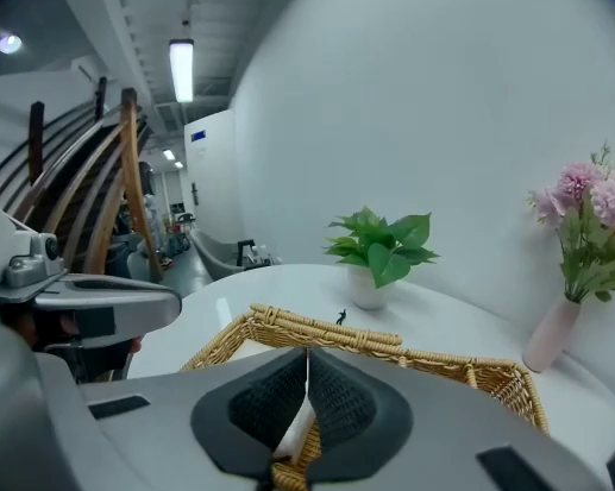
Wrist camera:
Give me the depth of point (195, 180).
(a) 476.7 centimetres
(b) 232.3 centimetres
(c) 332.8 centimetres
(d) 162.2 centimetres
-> b
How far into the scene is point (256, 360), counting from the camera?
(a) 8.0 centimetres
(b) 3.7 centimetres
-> a
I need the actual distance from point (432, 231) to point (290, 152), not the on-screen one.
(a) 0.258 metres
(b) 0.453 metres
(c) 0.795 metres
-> c
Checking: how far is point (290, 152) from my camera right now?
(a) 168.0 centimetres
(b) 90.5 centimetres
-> b
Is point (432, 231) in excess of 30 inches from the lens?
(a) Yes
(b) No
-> b
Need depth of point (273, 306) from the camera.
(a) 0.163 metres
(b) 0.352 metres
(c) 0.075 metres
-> b
